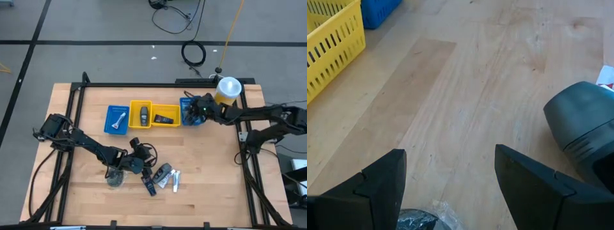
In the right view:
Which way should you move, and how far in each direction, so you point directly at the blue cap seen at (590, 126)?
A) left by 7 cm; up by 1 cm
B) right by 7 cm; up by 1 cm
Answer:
B
